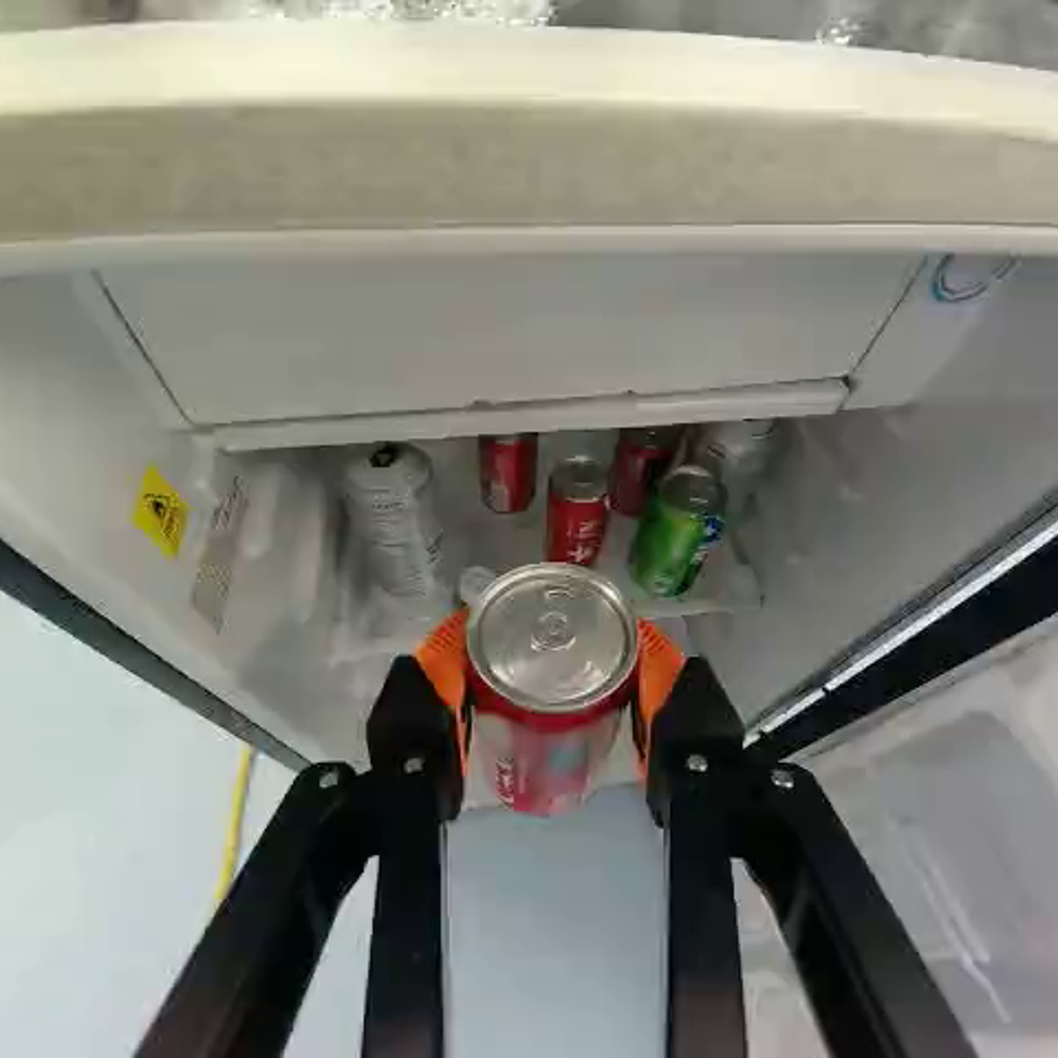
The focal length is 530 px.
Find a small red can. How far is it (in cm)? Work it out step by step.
Pixel: (578, 505)
Opposite edges: (547, 508), (606, 511)
Size in the image = √((606 − 547)² + (511 − 508)²) = 59 px
Physical size ≈ 5.0 cm
Depth = focal length × physical size ÷ size in the image = 530 × 5.0 ÷ 59 = 44.9 cm
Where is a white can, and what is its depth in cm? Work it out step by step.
Pixel: (386, 483)
Opposite edges: (353, 529), (436, 515)
Size in the image = √((436 − 353)² + (529 − 515)²) = 84 px
Physical size ≈ 6.0 cm
Depth = focal length × physical size ÷ size in the image = 530 × 6.0 ÷ 84 = 37.9 cm
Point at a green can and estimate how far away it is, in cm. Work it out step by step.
Pixel: (679, 527)
Opposite edges: (643, 514), (712, 548)
Size in the image = √((712 − 643)² + (548 − 514)²) = 77 px
Physical size ≈ 6.2 cm
Depth = focal length × physical size ÷ size in the image = 530 × 6.2 ÷ 77 = 42.7 cm
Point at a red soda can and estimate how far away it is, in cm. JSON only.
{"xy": [646, 450], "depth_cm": 47.3}
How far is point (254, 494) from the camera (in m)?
0.32
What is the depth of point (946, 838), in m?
0.27
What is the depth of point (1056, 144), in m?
0.11
